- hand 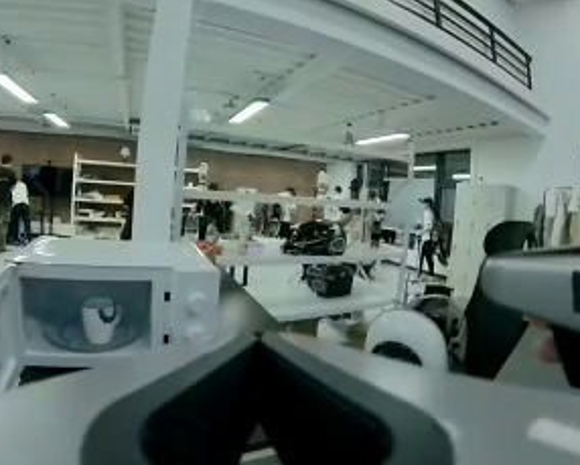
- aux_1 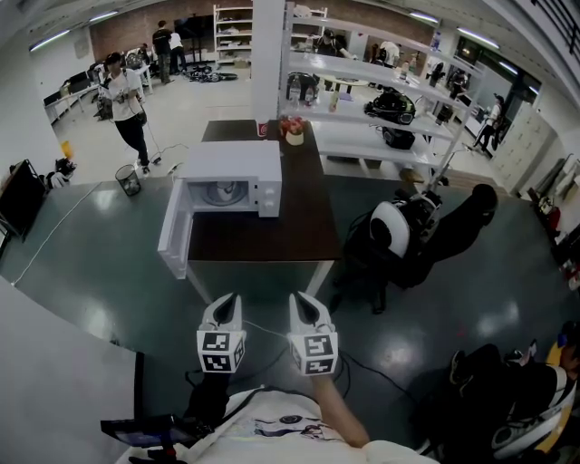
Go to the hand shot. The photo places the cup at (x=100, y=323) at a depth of 0.57 metres.
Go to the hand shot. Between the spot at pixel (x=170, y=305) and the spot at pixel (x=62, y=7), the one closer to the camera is the spot at pixel (x=170, y=305).
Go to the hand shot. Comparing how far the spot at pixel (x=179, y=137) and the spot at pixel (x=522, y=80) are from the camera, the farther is the spot at pixel (x=522, y=80).
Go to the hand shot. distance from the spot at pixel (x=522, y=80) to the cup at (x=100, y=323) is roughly 5.50 metres
